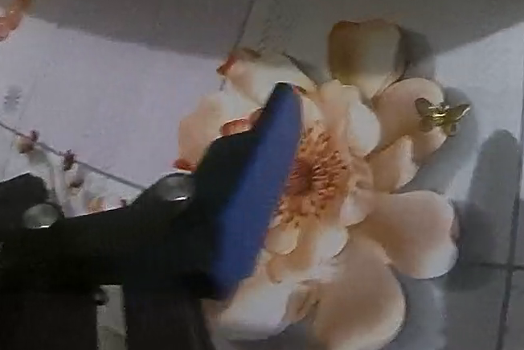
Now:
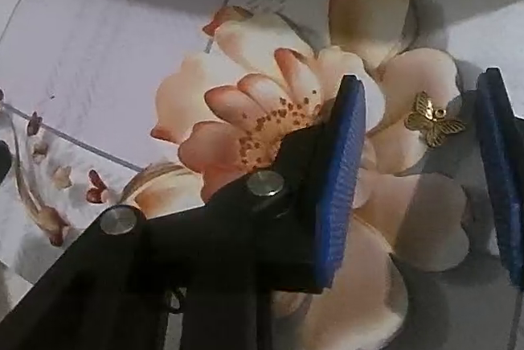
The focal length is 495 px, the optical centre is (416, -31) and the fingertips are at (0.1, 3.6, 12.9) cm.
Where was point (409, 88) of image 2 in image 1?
[401, 114]
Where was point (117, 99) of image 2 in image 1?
[146, 136]
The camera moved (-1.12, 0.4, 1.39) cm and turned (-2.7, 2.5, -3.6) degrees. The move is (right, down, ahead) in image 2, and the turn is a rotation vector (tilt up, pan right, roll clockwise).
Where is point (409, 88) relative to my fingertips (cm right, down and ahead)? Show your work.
In image 1: (401, 114)
Lens distortion: small
With the camera's turn undone = (401, 114) rotated by (2.7, -2.5, 3.6) degrees = (371, 87)
Parallax in x = 371 − 409 = -38 px
Pixels from centre = 371 − 416 = -45 px
Depth = (focal length × move right − pixels from centre × move ahead) ÷ parallax = (495 × (-1.12) − (-45) × 1.39) ÷ (-38) = (-554.4 − (-62.55)) ÷ (-38) = -491.85 ÷ (-38) = 12.9 cm
Right of the camera = (x − centre x) × depth ÷ focal length = (409 − 416) × 12.9 ÷ 495 = -0.2 cm
Down from the camera = (y − centre y) × depth ÷ focal length = (88 − (-31)) × 12.9 ÷ 495 = 3.1 cm
Offset = (right, down, depth) − fingertips = (-0.2, 3.1, 12.9) − (0.1, 3.6, 12.9) = (-0.3, -0.5, 0.0) cm
Between the fingers? yes
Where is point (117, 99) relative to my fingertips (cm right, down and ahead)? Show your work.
In image 1: (146, 136)
Lens distortion: too large to triangulate
Estimated depth ≈ 13.2 cm
Right of the camera ≈ -9.4 cm
Down from the camera ≈ 4.1 cm
Offset = (right, down, depth) − fingertips = (-9.4, 4.1, 13.2) − (0.1, 3.6, 12.9) = (-9.5, 0.5, 0.3) cm
Between the fingers? no
